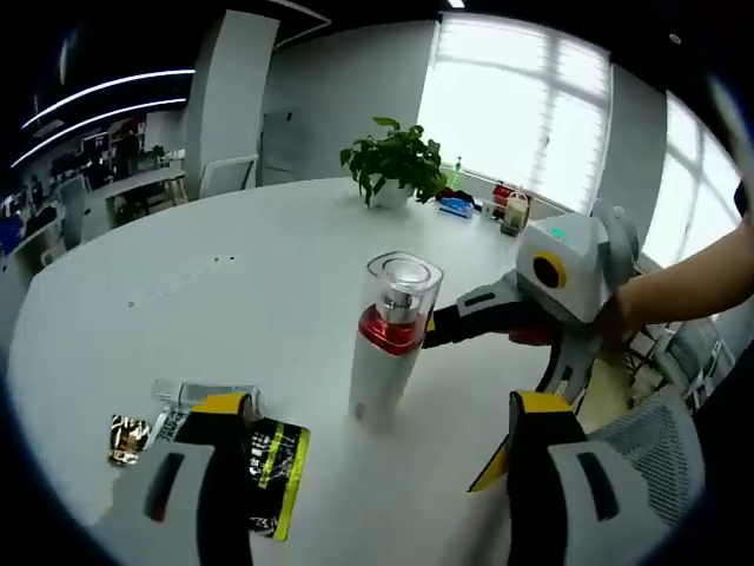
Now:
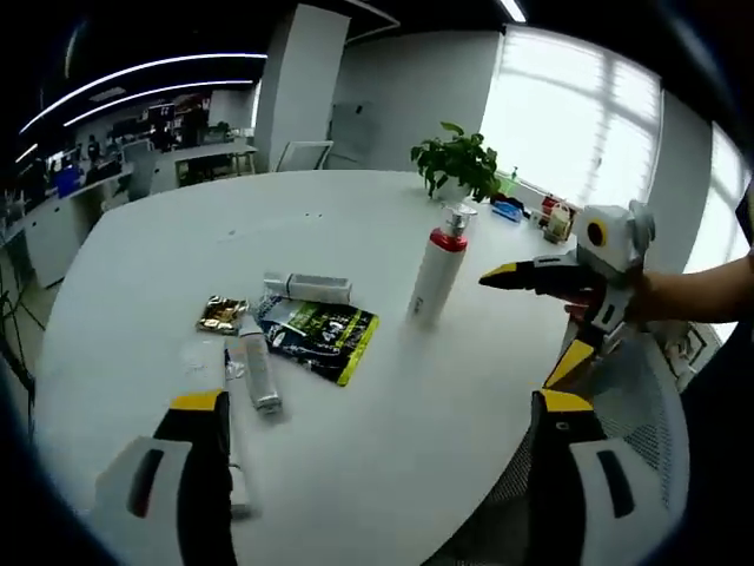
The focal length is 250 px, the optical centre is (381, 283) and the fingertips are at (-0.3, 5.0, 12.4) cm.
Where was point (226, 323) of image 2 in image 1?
[132, 454]
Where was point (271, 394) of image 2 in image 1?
out of view
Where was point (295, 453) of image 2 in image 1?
out of view
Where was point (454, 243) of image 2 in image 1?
[398, 339]
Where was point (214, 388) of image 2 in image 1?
out of view
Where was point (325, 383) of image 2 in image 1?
[262, 537]
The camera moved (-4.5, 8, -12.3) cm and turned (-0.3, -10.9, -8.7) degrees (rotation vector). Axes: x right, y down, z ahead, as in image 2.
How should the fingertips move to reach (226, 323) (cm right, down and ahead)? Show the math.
Same point in image 1: (132, 454)
Lens distortion: too large to triangulate
Depth: about 26.5 cm
Right of the camera: about -19.4 cm
Down from the camera: about 5.1 cm
Offset = (right, down, depth) - fingertips = (-19.4, 5.1, 26.5) - (-0.3, 5.0, 12.4) = (-19.1, 0.1, 14.1) cm
If I closed now, would that point be between the fingertips? no
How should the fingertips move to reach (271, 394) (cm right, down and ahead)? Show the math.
Same point in image 1: out of view, so can't triangulate
Depth: about 18.4 cm
Right of the camera: about -9.5 cm
Down from the camera: about 9.6 cm
Offset = (right, down, depth) - fingertips = (-9.5, 9.6, 18.4) - (-0.3, 5.0, 12.4) = (-9.2, 4.6, 6.0) cm
If I closed now, would that point be between the fingertips? no
